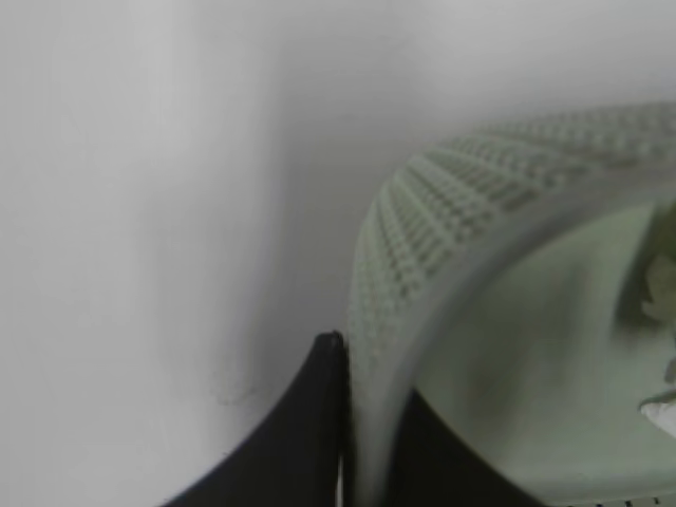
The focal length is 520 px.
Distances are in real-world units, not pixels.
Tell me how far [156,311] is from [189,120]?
0.080 meters

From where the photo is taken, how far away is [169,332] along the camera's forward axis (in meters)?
0.219

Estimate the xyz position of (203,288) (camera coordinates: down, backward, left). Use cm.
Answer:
(2.0, -21.2, 5.6)

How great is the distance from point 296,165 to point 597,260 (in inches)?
4.36

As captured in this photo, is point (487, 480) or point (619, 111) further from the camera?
point (619, 111)

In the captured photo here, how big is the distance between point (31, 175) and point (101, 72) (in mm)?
48

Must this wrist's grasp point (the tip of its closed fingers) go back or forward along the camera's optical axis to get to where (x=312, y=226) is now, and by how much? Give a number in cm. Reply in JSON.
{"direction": "forward", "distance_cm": 8.4}

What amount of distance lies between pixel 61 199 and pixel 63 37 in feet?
0.188

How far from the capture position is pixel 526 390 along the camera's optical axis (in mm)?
191

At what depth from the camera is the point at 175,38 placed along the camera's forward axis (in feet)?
0.576

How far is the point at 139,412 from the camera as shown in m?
0.233

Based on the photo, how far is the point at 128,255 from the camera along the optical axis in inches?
8.04

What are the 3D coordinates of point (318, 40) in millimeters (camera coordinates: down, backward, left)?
(-68, -178, 8)

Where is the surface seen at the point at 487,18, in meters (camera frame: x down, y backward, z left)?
(-0.075, -0.178, -0.050)

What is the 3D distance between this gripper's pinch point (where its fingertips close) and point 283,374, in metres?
0.117

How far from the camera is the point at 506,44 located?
0.597 ft

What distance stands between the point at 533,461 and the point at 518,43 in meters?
0.155

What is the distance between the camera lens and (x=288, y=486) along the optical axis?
6.5 cm

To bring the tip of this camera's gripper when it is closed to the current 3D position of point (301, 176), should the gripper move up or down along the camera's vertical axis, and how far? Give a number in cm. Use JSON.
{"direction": "up", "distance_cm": 5.6}

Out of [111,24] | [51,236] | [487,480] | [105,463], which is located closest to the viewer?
[487,480]

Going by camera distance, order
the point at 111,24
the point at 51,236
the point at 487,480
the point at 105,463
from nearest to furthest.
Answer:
1. the point at 487,480
2. the point at 111,24
3. the point at 51,236
4. the point at 105,463

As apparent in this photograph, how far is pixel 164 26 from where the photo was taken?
174 millimetres

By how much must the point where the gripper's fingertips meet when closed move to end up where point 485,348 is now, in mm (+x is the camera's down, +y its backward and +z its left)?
(6, -63, -49)

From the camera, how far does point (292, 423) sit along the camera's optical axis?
0.081 m

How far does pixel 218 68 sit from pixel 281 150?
0.116 ft

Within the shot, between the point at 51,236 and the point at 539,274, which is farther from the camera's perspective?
the point at 51,236
